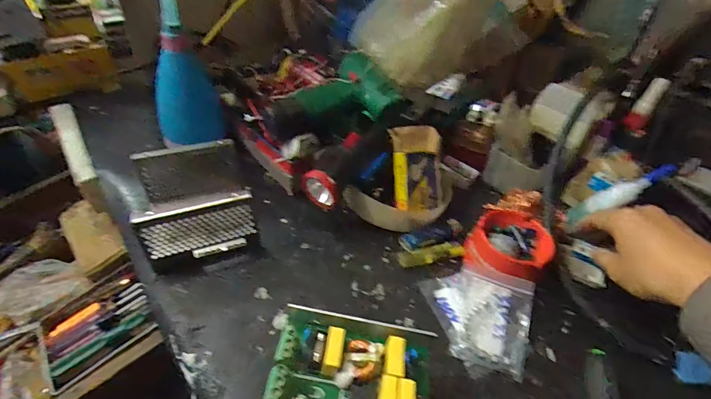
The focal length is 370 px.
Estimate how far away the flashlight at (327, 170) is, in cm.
43.5
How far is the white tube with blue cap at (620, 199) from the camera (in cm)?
41.3
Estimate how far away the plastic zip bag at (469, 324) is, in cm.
35.0
